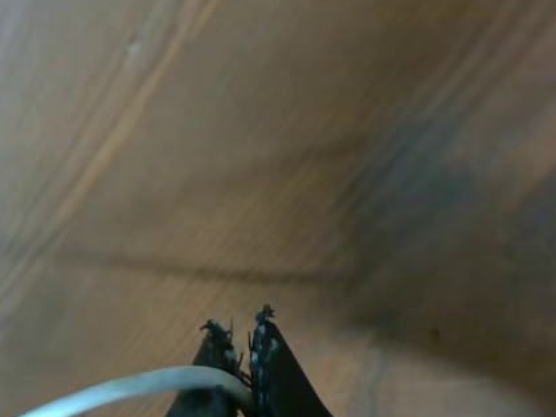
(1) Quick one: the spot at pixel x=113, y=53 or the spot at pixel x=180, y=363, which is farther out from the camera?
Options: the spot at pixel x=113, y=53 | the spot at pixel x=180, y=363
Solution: the spot at pixel x=113, y=53
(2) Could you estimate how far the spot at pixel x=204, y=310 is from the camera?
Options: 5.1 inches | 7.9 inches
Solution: 7.9 inches
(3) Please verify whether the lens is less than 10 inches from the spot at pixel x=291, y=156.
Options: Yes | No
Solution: Yes
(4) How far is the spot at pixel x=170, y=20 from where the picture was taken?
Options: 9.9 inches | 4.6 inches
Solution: 9.9 inches
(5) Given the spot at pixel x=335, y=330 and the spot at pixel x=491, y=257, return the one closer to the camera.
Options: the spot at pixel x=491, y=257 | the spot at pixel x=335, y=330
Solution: the spot at pixel x=491, y=257
